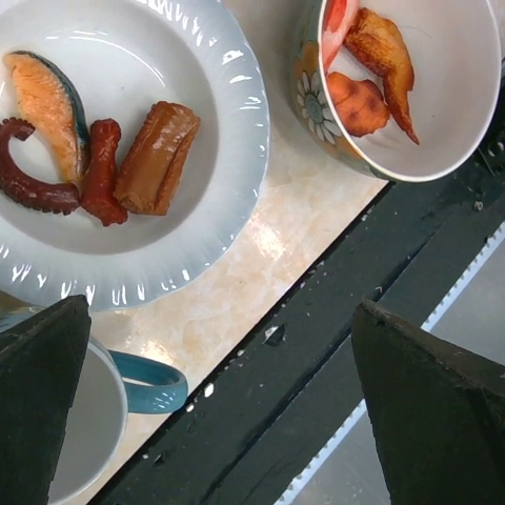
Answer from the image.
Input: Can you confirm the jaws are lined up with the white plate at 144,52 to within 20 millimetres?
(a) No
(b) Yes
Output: (a) No
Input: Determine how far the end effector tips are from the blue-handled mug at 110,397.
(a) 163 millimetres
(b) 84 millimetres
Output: (b) 84 millimetres
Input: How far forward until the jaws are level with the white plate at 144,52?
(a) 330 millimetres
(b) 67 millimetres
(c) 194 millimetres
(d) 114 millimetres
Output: (c) 194 millimetres
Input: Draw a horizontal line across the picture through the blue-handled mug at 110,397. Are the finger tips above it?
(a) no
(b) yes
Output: (b) yes
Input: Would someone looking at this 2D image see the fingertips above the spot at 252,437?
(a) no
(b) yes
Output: (b) yes
